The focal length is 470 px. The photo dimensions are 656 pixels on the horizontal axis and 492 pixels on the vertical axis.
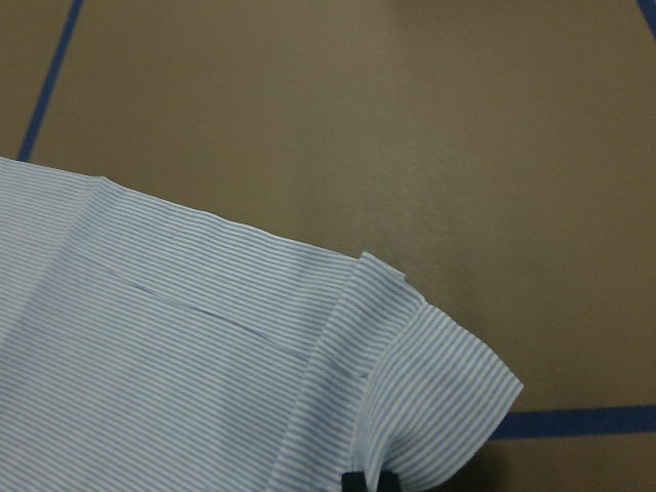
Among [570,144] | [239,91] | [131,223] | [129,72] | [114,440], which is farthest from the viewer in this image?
[129,72]

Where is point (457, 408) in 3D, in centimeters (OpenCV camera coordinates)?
(4.4, 5.6, 16.3)

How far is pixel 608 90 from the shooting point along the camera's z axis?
0.255m

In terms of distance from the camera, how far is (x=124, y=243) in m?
0.260

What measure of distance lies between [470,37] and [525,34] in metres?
0.031

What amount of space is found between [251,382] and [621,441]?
15.0 cm

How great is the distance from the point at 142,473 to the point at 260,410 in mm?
56

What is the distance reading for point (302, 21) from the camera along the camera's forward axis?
32.2 cm

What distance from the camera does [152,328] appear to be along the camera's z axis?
234 mm

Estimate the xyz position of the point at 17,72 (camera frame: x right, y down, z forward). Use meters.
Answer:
(-0.230, -0.127, 0.348)

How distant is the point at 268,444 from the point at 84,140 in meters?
0.225

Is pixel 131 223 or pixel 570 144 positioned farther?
pixel 131 223

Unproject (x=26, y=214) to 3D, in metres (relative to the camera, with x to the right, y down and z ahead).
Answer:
(-0.181, -0.018, 0.282)

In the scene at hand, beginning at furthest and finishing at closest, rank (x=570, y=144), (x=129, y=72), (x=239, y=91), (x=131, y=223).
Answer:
(x=129, y=72), (x=239, y=91), (x=131, y=223), (x=570, y=144)

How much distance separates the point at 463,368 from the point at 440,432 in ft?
0.077

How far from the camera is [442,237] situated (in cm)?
23.1

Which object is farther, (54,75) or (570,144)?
(54,75)

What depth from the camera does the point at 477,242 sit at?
0.227 metres

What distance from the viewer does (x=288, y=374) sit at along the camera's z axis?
212 mm

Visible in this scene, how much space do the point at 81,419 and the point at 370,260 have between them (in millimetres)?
152

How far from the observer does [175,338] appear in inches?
9.02

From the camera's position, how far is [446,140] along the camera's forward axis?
25.7 cm

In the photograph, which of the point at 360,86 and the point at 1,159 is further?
the point at 1,159
